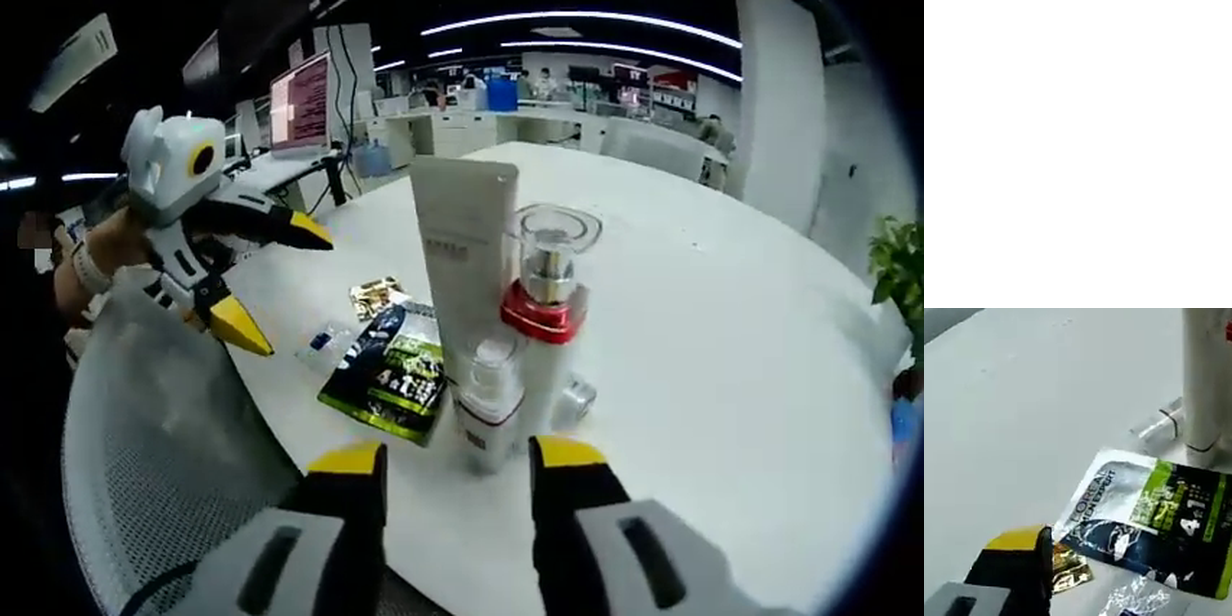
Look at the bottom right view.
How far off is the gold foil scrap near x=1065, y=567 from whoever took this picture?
22.7 centimetres.

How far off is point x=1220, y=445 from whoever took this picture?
25.0 centimetres.

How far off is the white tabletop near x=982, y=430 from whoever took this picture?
38.6 centimetres.

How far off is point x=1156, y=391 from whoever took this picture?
33.4 centimetres.

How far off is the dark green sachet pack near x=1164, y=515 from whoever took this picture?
22.4 centimetres.

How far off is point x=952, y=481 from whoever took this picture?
33.9 centimetres.

